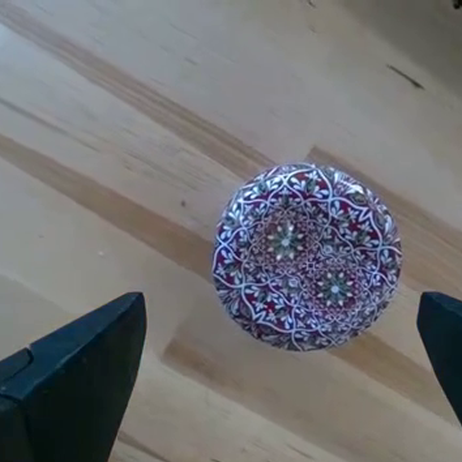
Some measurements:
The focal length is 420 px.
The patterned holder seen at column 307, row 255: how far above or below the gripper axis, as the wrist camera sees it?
0.2 cm up.

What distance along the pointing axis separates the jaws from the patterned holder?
2.8 cm.

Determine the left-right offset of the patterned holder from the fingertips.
0.7 cm right.

